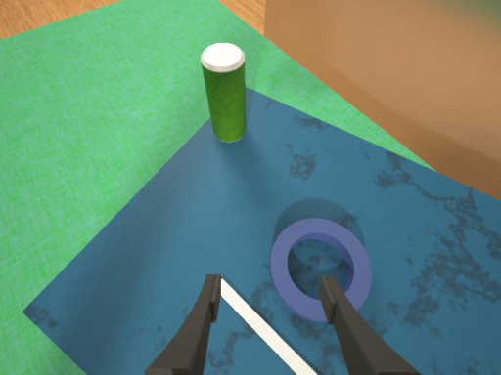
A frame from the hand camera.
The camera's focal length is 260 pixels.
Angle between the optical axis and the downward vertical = 29°
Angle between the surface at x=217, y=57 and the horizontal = 0°
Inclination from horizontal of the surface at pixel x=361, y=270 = 0°
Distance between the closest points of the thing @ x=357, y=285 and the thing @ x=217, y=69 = 0.164 meters
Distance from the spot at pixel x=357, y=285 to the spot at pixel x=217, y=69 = 0.289 meters
